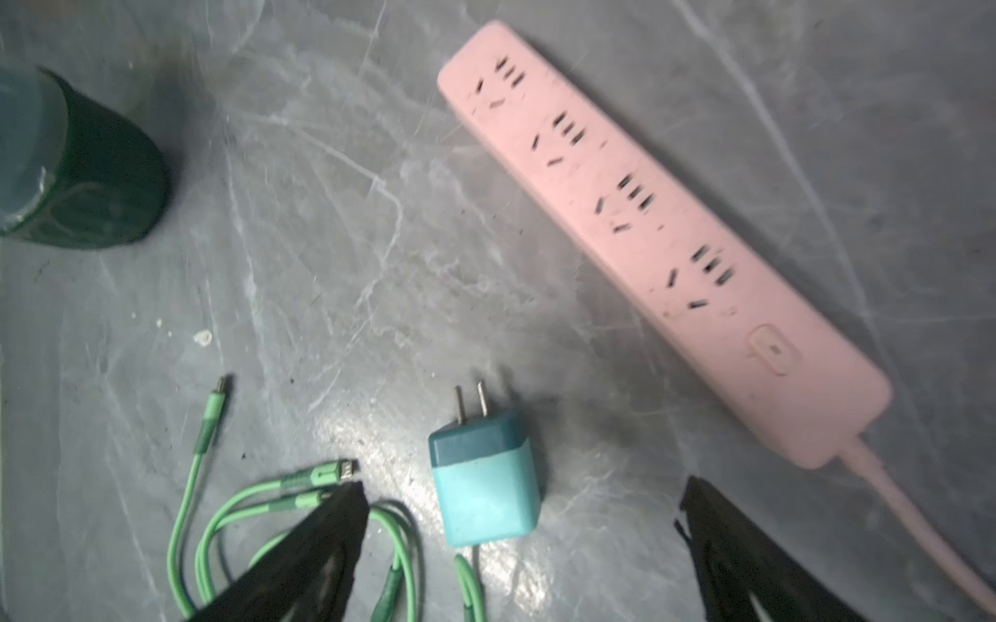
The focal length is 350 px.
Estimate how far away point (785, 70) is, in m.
0.177
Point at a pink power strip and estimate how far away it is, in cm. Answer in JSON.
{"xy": [783, 368], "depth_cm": 13.0}
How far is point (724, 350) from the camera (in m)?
0.135
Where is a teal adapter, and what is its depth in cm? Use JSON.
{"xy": [479, 450], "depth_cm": 14.8}
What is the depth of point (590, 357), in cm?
17.2
